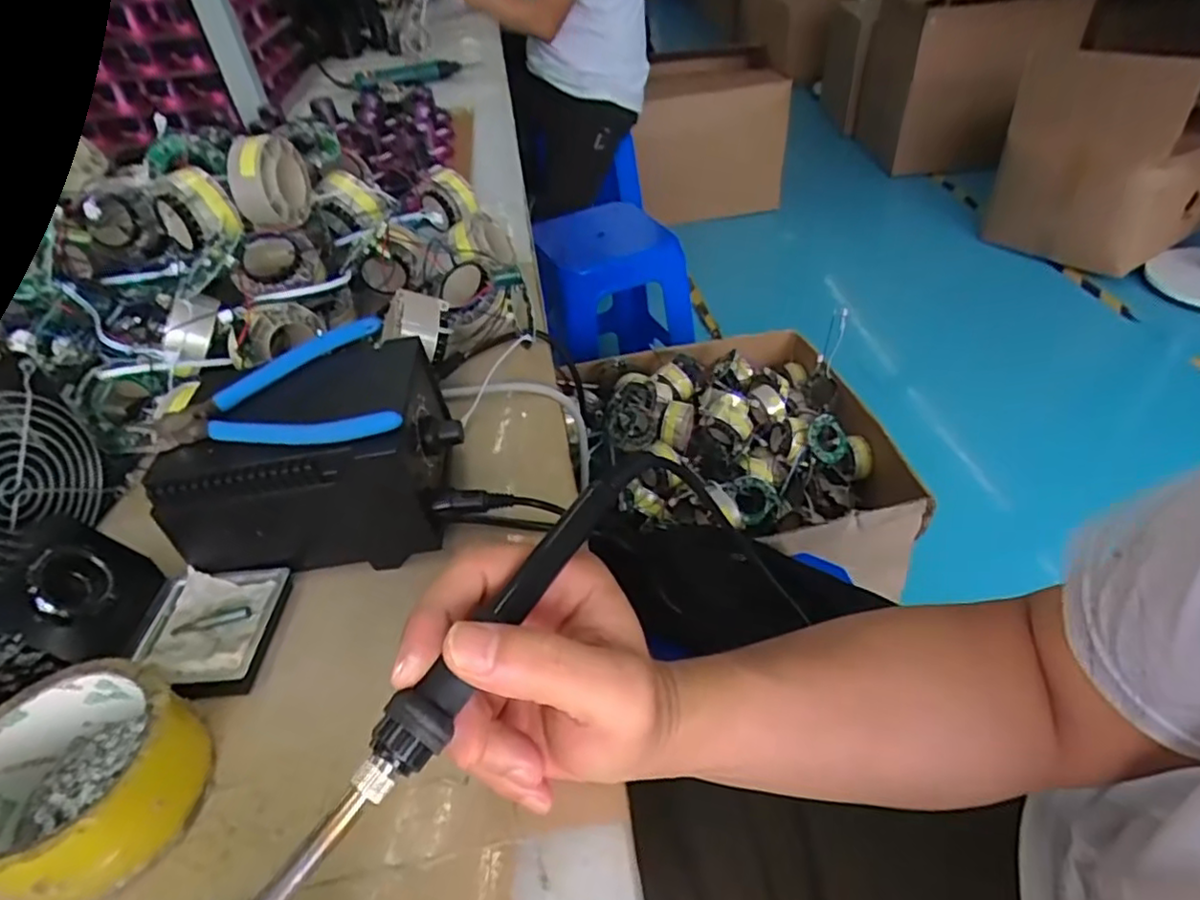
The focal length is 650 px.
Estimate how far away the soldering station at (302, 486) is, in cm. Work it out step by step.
Edges: (147, 471), (450, 469)
Real size ≈ 18.1 cm
Apparent size = √((450 − 147)² + (471 − 469)²) = 303 px
Distance = focal length × real size / apparent size = 650 × 18.1 / 303 = 38.8 cm
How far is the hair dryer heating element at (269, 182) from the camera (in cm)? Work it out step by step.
Edges: (267, 133), (267, 230)
Real size ≈ 7.7 cm
Apparent size = 230 − 133 = 97 px
Distance = focal length × real size / apparent size = 650 × 7.7 / 97 = 51.6 cm
